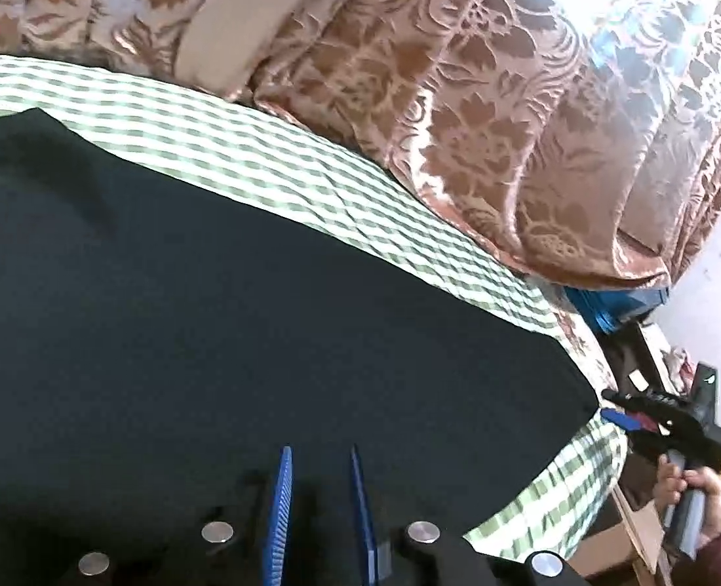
How far from the camera would you say the point at (49, 166) is (metres)? A rough figure will do. Answer: 0.15
Please tell me the depth of the brown flowered curtain @ (452, 116) as seen from the camera. (in metres) A rough figure will do. Answer: 0.56
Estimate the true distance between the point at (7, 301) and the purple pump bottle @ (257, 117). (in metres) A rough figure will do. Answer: Not visible
